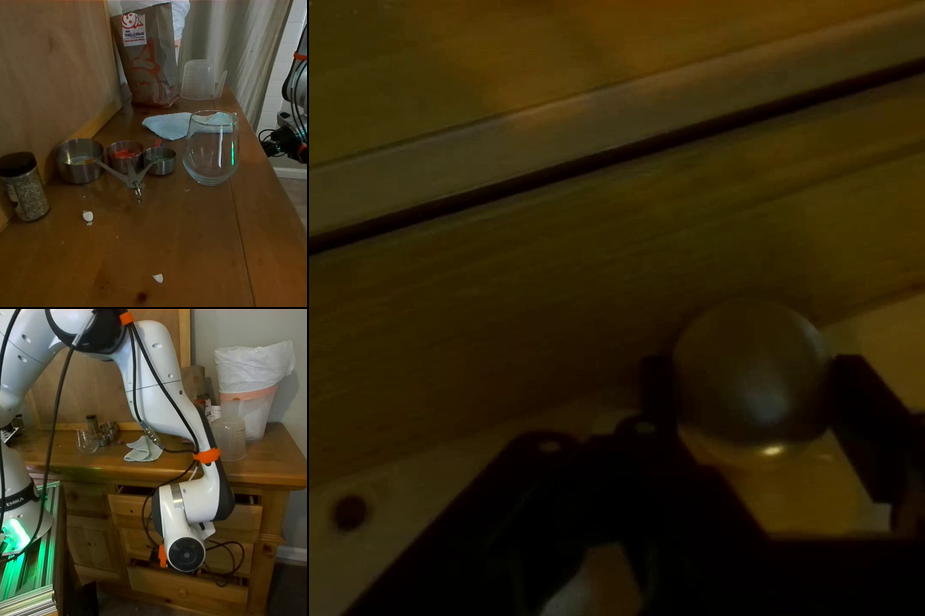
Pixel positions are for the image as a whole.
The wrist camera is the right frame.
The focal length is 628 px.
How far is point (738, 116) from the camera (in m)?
0.264
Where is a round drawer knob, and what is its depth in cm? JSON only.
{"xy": [752, 366], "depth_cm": 16.4}
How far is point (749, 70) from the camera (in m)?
0.267
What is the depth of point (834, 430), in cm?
16.5
